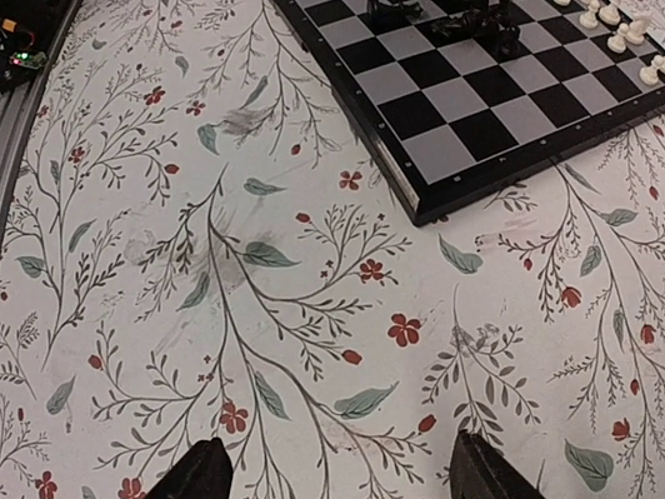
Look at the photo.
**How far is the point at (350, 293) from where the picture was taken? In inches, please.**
Around 8.6 in.

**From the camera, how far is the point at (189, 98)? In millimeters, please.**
294 mm, roughly.

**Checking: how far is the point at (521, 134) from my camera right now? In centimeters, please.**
The camera is 23.1 cm from the point at (521, 134).

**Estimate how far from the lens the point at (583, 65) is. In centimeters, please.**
About 25.3 cm from the camera.

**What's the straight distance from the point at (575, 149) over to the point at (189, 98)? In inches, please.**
About 10.7 in.

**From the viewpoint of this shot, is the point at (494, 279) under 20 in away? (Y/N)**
Y

